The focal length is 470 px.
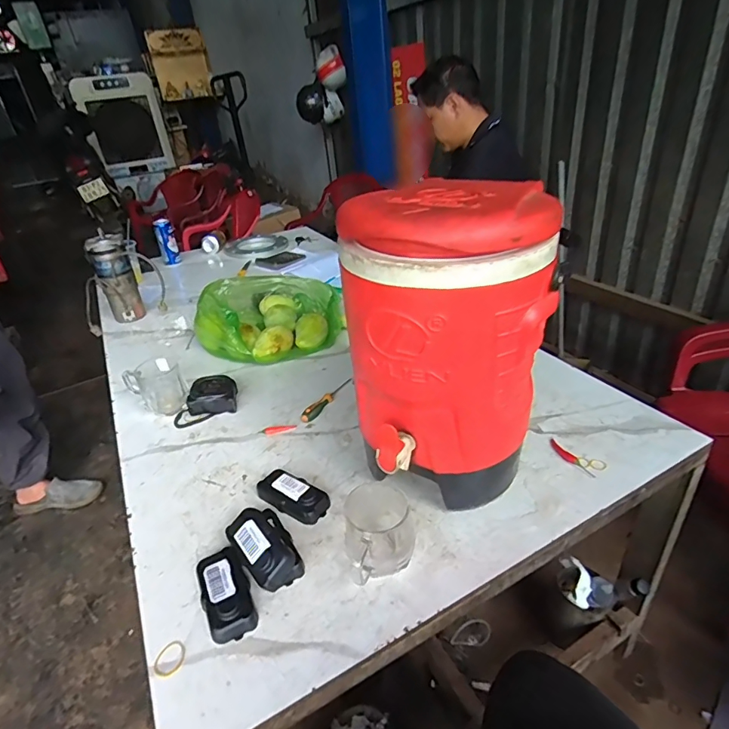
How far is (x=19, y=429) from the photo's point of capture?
1.303 metres

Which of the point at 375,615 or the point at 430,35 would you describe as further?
the point at 430,35

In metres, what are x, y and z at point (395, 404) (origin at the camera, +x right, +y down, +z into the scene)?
(0.037, 0.047, 0.542)

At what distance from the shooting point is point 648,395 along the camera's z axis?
1.422 meters

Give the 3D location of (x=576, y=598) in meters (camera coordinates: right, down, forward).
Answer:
(0.407, 0.447, 0.890)

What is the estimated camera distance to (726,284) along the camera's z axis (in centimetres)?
110.2

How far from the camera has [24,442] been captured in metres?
1.325

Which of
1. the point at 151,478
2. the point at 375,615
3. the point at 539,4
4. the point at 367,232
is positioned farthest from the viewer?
the point at 539,4

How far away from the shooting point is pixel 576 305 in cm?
161.0

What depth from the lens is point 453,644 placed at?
101.8 cm

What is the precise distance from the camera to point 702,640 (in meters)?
0.903

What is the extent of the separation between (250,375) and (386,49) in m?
2.171

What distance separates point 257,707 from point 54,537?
1241mm

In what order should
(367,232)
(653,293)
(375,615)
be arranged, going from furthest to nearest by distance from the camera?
(653,293) > (375,615) > (367,232)

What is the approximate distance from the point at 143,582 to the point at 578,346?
150.8cm

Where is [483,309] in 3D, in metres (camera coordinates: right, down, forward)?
(0.115, -0.053, 0.450)

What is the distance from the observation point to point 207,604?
1.685 feet

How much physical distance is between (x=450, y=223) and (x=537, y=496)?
39.5 centimetres

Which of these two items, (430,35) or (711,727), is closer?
(711,727)

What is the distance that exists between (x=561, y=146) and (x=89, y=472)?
7.082ft

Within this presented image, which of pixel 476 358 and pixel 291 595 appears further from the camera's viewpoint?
pixel 291 595

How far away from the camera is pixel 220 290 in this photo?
3.431 ft

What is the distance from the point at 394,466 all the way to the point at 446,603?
157 millimetres
